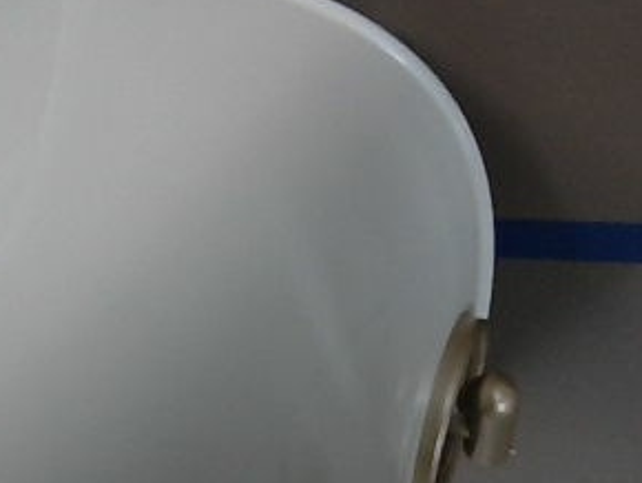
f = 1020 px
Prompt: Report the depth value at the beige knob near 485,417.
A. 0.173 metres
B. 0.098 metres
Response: A

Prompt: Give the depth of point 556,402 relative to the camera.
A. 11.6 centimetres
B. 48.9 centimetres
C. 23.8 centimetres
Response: C

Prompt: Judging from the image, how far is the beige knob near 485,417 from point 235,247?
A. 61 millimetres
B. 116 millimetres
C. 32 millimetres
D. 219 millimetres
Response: A

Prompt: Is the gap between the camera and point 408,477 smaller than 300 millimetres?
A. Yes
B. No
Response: A

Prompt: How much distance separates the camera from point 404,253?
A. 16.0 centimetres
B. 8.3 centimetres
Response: A

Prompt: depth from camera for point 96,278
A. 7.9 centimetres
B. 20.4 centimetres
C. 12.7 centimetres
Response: C

